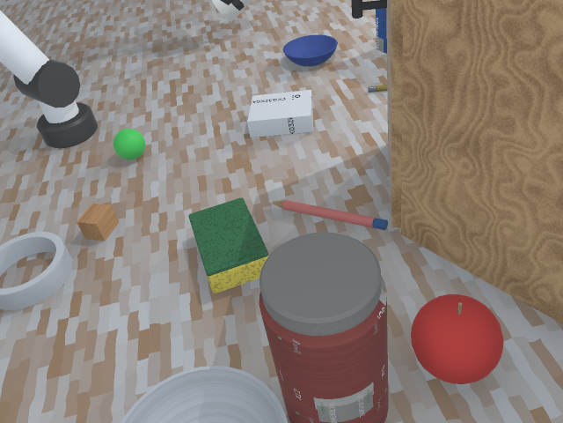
Point <103, 223> and the box @ <281, 114>: which of them is farther from the lens? Answer: The box @ <281, 114>
camera to point <41, 3> distance pls
Measure in centimeters. Answer: About 138.7 centimeters
the marker @ <332, 214> further than 100 centimeters from cam
True or false? Answer: False
Estimate depth: the ball @ <128, 144>. Measure in centimeters. Answer: About 69.2 centimeters
